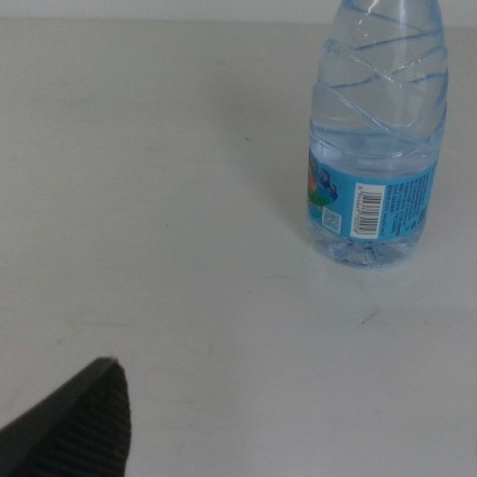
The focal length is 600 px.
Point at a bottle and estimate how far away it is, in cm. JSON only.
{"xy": [379, 90], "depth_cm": 25.1}
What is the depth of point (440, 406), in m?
0.254
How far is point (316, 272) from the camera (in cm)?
31.5
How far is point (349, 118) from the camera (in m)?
0.264
